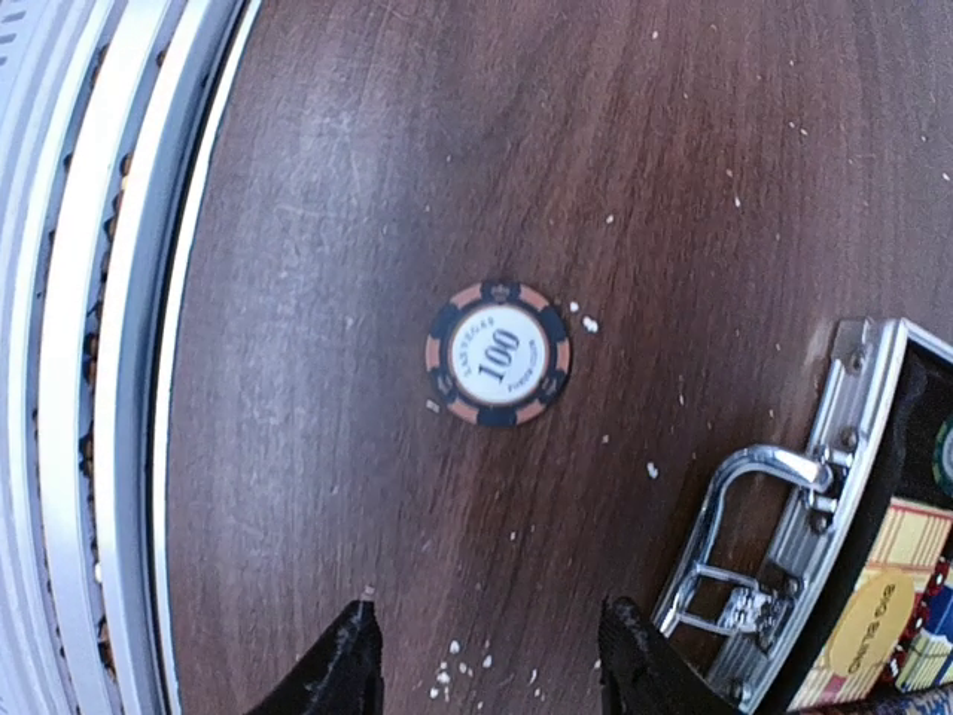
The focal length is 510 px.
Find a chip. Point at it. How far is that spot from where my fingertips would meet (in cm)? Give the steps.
Where the fingertips would meet: pixel (491, 624), depth: about 9.2 cm
Chip: pixel (498, 341), depth: about 14.0 cm
Forward = object depth - fingertip depth = 14.0 - 9.2 = 4.8 cm
Right of the fingertips: about 0.2 cm
Down from the fingertips: about -5.8 cm
Distance = sqrt(forward^2 + right^2 + down^2) = sqrt(4.8^2 + 0.2^2 + (-5.8)^2) = 7.5 cm
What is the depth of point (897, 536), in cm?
13.3
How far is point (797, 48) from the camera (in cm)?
14.4
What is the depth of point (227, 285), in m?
0.139
